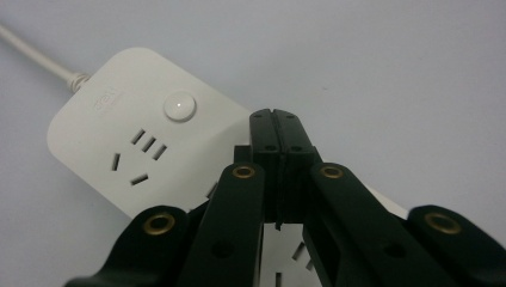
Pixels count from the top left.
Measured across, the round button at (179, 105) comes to 15 mm.
